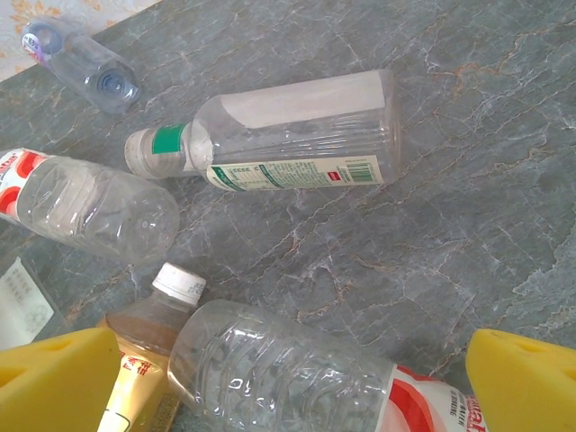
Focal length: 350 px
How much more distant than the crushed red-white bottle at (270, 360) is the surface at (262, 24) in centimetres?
17.5
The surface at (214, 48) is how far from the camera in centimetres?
35.3
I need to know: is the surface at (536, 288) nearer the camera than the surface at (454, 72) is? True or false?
true
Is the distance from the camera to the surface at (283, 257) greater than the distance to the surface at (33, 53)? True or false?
false
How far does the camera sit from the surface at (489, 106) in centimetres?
24.5
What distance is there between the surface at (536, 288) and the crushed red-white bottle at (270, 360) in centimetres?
15.4
